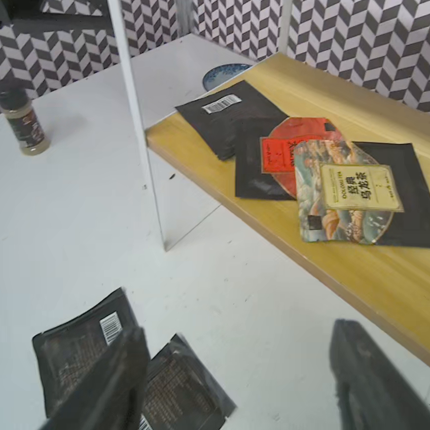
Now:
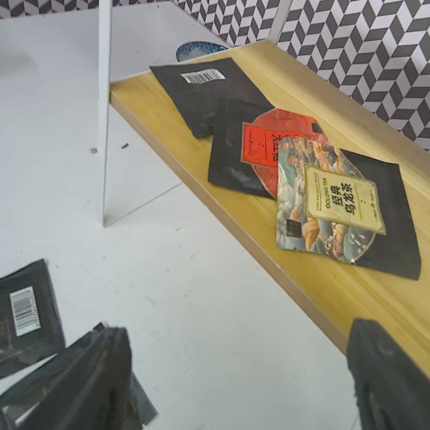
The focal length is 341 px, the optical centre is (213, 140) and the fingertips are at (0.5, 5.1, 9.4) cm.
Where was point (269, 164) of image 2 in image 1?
[287, 169]
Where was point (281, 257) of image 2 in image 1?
[307, 249]
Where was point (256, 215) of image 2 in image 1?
[282, 217]
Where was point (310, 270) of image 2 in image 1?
[335, 256]
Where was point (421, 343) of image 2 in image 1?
out of view
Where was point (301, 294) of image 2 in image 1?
[331, 279]
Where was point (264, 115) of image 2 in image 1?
[279, 126]
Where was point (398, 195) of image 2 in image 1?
[414, 172]
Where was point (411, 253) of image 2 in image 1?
out of view
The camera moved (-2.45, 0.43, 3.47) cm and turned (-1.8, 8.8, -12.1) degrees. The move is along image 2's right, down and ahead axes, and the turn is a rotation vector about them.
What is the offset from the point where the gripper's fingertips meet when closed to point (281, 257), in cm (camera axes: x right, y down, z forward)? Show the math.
In image 1: (307, 249)
Lens distortion: small
Without the rotation = (307, 249) rotated by (1.8, -8.8, 12.1) degrees = (230, 246)
Disparity in x = 230 − 281 = -51 px
Pixels from centre = 230 − 213 = 17 px
Depth = (focal length × move right − pixels from centre × move ahead) ÷ disparity = (341 × (-2.45) − 17 × 3.47) ÷ (-51) = (-835.45 − 58.99) ÷ (-51) = -894.44 ÷ (-51) = 17.5 cm
Right of the camera ≈ 3.4 cm
Down from the camera ≈ 5.6 cm
From the fingertips = (right, down, depth) − fingertips = (3.4, 5.6, 17.5) − (0.5, 5.1, 9.4) = (2.9, 0.5, 8.1) cm
Would closing now pinch that exact spot? no
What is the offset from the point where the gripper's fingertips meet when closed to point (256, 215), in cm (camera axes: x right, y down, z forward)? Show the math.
In image 1: (282, 217)
Lens distortion: small
Without the rotation = (282, 217) rotated by (1.8, -8.8, 12.1) degrees = (213, 212)
Disparity in x = 213 − 256 = -43 px
Pixels from centre = 213 − 213 = 0 px
Depth = (focal length × move right − pixels from centre × move ahead) ÷ disparity = (341 × (-2.45) − 0 × 3.47) ÷ (-43) = (-835.45 − 0) ÷ (-43) = -835.45 ÷ (-43) = 19.4 cm
Right of the camera ≈ 2.4 cm
Down from the camera ≈ 4.0 cm
From the fingertips = (right, down, depth) − fingertips = (2.4, 4.0, 19.4) − (0.5, 5.1, 9.4) = (1.9, -1.1, 10.0) cm
Would closing now pinch that exact spot? no
